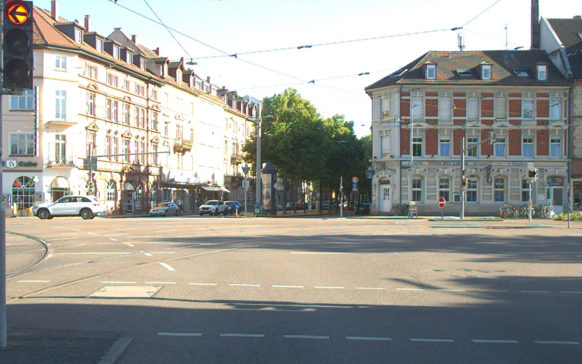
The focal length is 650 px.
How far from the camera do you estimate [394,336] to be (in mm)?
7183

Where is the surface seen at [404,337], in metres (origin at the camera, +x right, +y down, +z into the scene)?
(1.25, 1.63, 7.17)

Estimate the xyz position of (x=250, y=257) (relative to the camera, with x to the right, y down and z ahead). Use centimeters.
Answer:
(-96, 170, 1536)

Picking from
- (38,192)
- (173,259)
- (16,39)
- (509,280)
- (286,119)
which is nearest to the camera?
(16,39)

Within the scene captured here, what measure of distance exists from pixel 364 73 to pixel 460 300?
1417 centimetres

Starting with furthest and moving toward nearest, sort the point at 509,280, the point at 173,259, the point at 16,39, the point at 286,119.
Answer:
the point at 286,119 → the point at 173,259 → the point at 509,280 → the point at 16,39

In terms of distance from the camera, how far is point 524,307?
9356 mm

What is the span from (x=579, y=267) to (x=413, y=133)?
44822 millimetres

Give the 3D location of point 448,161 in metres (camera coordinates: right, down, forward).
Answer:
(14.00, -1.77, 58.44)

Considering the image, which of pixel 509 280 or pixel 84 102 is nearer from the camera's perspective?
pixel 509 280

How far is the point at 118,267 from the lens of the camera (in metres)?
12.7

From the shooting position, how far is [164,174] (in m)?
76.6

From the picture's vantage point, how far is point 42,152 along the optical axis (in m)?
56.4

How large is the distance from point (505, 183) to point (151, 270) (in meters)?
51.8

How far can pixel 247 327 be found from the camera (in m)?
7.39

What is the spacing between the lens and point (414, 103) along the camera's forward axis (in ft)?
193

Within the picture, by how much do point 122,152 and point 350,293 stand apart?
60.1 m

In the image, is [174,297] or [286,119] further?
[286,119]

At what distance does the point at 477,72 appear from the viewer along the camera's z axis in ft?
197

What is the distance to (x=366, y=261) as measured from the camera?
48.7ft

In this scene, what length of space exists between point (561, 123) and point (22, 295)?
2268 inches

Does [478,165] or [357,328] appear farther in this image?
[478,165]

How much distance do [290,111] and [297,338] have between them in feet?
202
